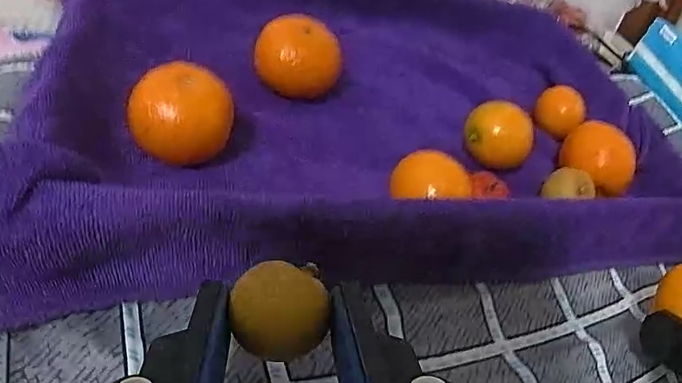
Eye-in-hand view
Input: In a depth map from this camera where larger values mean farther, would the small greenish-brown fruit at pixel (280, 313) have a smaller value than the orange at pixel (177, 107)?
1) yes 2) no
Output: 1) yes
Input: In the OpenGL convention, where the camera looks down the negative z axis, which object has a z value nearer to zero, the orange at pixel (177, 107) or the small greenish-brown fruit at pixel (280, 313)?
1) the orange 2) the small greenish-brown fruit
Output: 2) the small greenish-brown fruit
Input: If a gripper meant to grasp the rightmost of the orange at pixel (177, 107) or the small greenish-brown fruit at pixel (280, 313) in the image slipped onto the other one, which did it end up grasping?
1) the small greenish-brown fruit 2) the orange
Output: 2) the orange
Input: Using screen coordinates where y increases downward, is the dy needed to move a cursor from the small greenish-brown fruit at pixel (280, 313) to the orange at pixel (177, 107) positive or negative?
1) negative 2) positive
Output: 1) negative
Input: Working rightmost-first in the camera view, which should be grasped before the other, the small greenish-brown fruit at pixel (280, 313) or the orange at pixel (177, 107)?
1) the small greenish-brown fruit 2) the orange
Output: 1) the small greenish-brown fruit
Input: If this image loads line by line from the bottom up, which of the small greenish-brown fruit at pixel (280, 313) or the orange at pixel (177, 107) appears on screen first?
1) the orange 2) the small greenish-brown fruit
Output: 2) the small greenish-brown fruit
